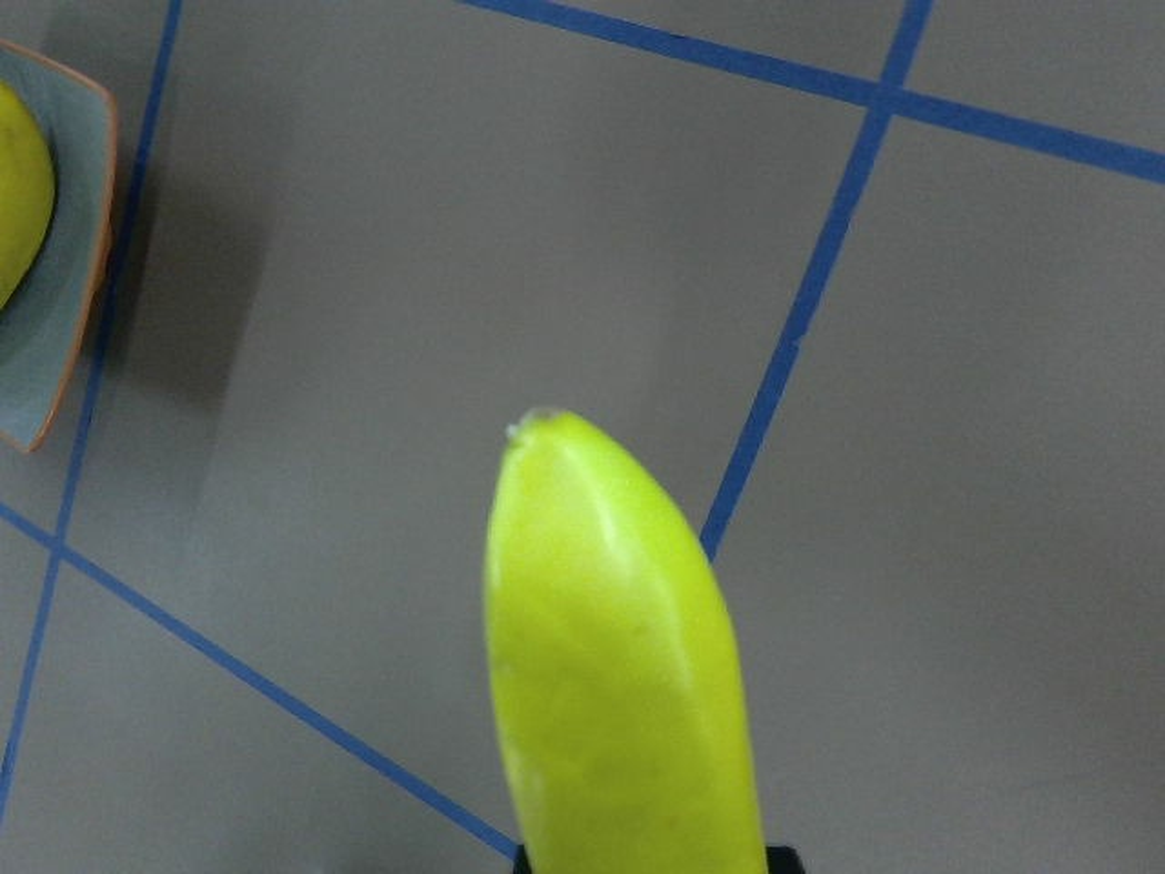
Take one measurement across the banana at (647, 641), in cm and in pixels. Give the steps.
Real span: about 4.0 cm
Endpoints: (489, 663), (733, 630)
Span in pixels = sqrt((733 - 489)^2 + (663 - 630)^2) = 246 px
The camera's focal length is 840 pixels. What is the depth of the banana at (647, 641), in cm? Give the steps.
Depth = focal length * real span / span in pixels = 840 * 4.0 / 246 = 13.7 cm
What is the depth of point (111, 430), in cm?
52.8
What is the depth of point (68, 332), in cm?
46.7
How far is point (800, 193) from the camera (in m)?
0.36
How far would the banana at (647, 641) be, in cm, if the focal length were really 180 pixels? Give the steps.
Depth = focal length * real span / span in pixels = 180 * 4.0 / 246 = 2.9 cm
